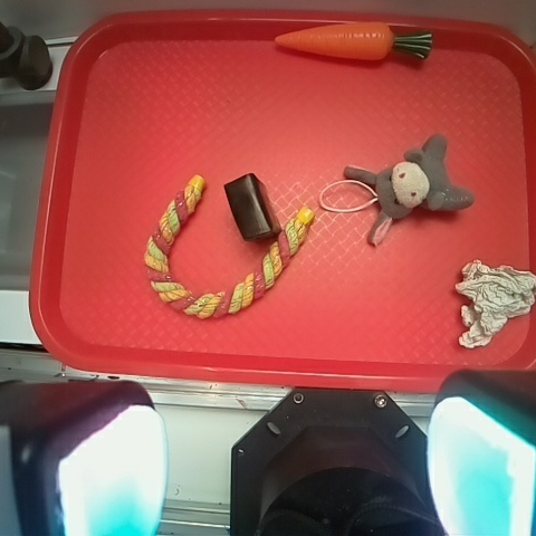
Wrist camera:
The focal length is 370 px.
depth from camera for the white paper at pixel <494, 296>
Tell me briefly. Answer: 25.7 cm.
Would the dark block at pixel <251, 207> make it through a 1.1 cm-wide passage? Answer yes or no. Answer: No.
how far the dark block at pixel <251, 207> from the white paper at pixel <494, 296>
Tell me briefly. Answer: 18.3 cm or so.
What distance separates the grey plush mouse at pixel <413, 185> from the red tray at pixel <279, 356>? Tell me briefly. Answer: Around 15.6 cm, point to point.
